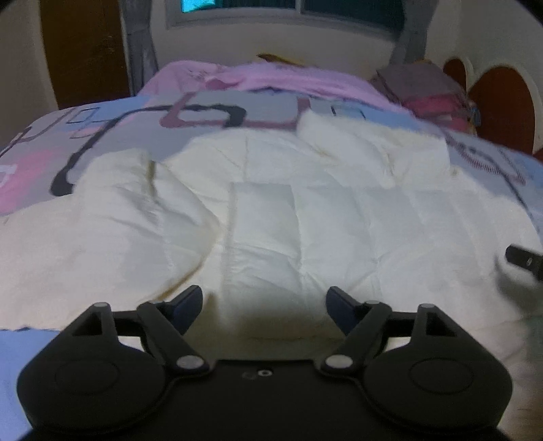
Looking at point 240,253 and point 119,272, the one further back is point 240,253.
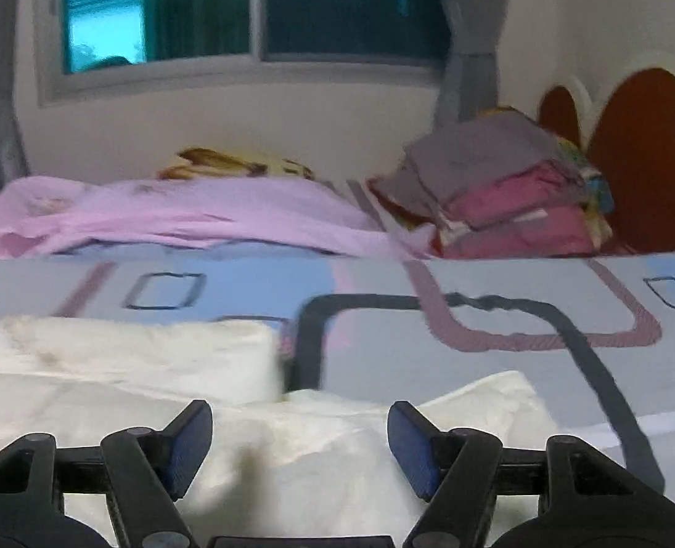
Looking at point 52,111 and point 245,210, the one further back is point 52,111.
